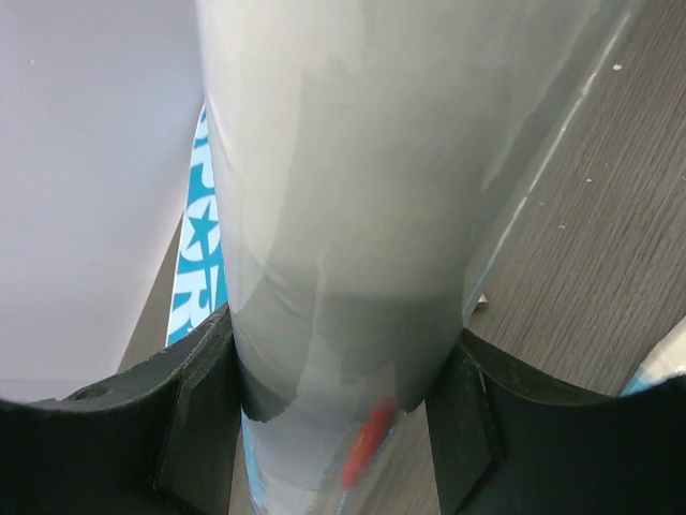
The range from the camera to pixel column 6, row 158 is 0.53 m.
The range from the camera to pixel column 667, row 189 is 0.24 m.
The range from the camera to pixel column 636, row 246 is 0.25 m.
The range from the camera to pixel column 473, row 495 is 0.08 m.
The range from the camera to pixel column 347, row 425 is 0.11 m.
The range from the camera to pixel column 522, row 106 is 0.06 m.
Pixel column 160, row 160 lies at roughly 0.64 m from the camera.
